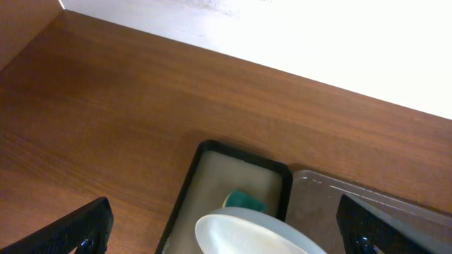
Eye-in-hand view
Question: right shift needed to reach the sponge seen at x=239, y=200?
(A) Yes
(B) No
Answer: (A)

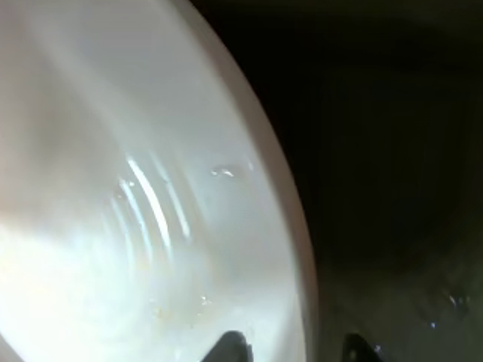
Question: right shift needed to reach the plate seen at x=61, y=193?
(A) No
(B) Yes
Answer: (A)

